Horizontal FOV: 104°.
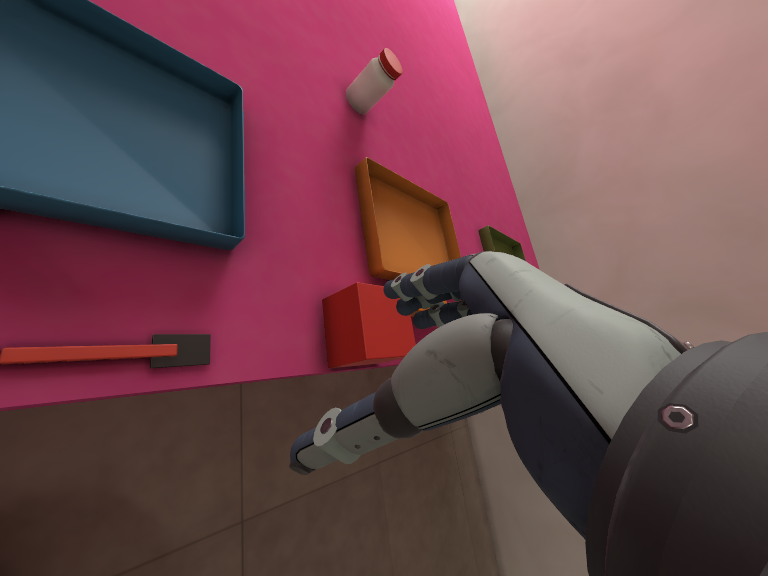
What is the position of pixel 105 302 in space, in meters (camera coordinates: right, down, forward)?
(-0.277, 0.014, 0.299)

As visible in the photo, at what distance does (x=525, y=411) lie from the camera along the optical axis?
0.206ft

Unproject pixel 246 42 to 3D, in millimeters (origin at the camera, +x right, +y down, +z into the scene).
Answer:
(-250, -447, 546)

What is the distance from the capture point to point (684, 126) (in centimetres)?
135.7

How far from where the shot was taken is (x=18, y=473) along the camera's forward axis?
0.67 meters

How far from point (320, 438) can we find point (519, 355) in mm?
74

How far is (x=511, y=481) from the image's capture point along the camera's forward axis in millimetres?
1706

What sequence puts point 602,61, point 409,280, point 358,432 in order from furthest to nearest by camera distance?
point 602,61, point 409,280, point 358,432

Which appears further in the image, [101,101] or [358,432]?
[101,101]

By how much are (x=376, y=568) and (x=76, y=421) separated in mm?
1164

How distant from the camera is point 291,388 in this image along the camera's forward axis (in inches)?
46.25

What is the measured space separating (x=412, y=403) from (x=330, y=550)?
54.35 inches

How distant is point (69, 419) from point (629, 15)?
280.3 cm

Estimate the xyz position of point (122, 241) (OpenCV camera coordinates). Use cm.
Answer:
(-28.2, -5.0, 32.4)

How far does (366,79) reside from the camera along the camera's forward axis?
67.6 centimetres

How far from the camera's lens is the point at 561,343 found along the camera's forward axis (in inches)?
2.45

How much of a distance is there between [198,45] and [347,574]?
1.58 meters

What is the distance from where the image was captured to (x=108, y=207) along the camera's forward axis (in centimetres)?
32.2

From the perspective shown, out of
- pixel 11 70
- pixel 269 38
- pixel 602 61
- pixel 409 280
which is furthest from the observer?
pixel 602 61

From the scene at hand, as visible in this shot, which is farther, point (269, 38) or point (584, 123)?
point (584, 123)

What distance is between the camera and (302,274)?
47.7 cm

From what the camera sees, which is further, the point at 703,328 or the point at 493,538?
the point at 493,538

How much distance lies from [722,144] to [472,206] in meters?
1.16
